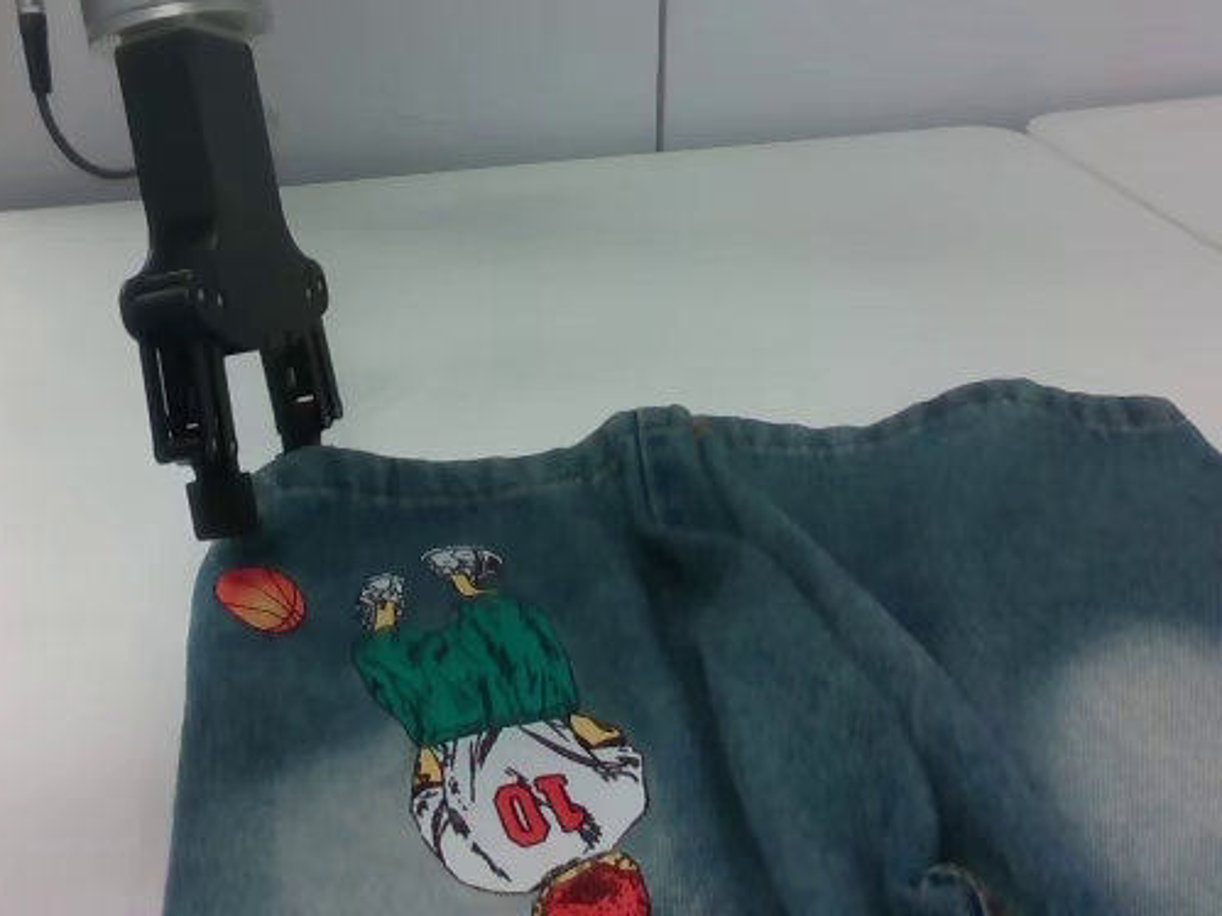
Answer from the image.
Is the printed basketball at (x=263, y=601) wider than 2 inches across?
No.
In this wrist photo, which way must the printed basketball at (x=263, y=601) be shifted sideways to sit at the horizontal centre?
right
